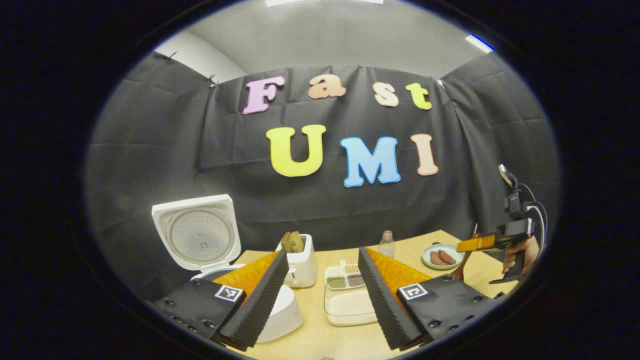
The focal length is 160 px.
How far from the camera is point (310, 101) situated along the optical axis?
0.926 m

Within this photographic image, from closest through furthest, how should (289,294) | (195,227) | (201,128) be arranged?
(289,294), (195,227), (201,128)

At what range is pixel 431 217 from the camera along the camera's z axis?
937mm

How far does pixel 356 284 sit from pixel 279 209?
652mm

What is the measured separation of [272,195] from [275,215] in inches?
5.76

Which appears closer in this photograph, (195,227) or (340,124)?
(195,227)

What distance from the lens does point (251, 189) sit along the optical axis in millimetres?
924

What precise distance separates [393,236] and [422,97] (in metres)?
1.238

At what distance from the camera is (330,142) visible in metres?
0.937

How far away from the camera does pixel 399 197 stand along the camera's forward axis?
944 mm

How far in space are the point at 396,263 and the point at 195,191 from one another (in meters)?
1.166

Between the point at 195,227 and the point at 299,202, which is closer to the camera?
the point at 195,227

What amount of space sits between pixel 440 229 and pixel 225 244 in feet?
4.477

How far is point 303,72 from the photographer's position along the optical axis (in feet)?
3.034

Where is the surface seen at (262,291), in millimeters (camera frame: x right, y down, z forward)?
(-36, 77, 73)

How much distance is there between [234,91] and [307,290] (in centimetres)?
146.6

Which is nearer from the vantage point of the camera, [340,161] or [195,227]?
[195,227]

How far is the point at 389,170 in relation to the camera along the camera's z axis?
0.941 meters

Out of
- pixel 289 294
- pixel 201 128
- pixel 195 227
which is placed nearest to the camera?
pixel 289 294

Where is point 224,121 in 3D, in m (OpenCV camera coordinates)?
(-0.669, -0.486, 0.902)

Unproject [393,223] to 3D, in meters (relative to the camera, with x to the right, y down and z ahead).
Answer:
(0.489, 0.311, 0.954)

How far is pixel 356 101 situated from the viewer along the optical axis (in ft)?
3.024

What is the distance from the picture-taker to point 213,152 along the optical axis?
89.8 centimetres
